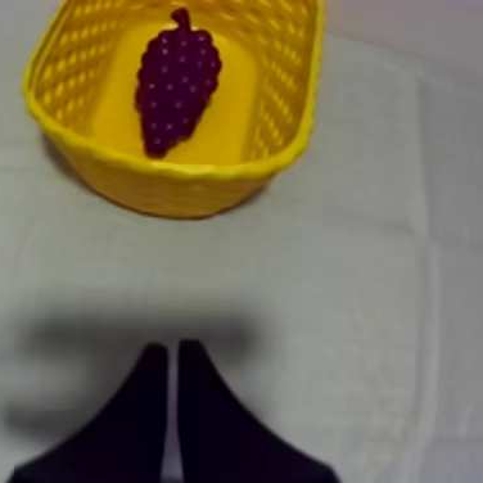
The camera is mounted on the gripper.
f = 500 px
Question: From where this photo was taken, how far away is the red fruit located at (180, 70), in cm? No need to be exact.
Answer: It's about 36 centimetres away.

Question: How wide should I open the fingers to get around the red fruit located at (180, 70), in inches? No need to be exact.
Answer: roughly 2 inches

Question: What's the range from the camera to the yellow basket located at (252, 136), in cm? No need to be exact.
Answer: The camera is 40 centimetres from the yellow basket located at (252, 136).

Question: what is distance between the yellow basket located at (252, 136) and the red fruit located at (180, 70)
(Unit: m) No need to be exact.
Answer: Approximately 0.08 metres.

